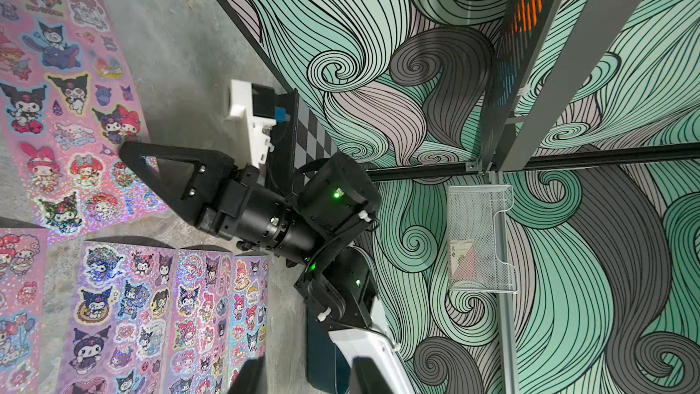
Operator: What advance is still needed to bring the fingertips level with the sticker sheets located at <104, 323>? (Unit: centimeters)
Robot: 10.1 centimeters
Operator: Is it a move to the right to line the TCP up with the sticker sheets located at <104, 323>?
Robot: No
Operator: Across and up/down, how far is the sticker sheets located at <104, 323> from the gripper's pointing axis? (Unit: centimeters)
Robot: 16.6 centimeters left / 9.2 centimeters down
